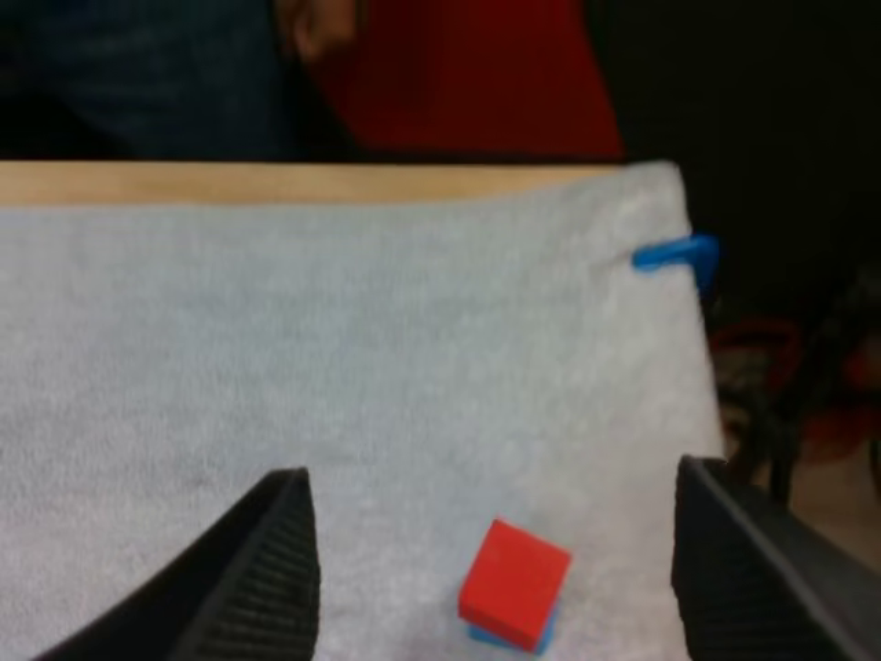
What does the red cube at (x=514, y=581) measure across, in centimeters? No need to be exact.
About 4 centimeters.

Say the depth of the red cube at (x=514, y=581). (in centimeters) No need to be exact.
About 37 centimeters.

